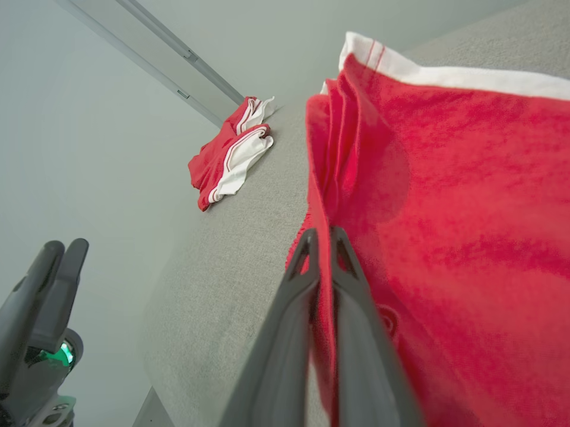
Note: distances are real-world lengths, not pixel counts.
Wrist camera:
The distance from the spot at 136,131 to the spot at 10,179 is 32.0 cm.
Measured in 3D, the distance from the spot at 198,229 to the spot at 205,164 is 13.0 cm.
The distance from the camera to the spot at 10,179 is 73.9 cm.
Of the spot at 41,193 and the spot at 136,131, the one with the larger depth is the spot at 136,131.
